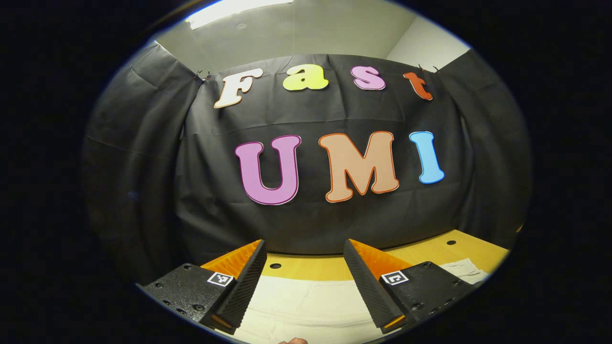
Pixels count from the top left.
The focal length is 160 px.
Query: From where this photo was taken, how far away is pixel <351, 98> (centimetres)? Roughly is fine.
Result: 66 centimetres.
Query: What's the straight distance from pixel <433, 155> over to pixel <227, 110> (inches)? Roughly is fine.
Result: 46 inches.
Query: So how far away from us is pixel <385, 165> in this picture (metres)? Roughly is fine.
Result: 0.61 metres.
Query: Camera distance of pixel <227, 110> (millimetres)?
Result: 726 millimetres.
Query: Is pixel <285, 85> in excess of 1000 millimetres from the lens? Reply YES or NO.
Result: NO.
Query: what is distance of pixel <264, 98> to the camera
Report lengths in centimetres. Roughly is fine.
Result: 71 centimetres.
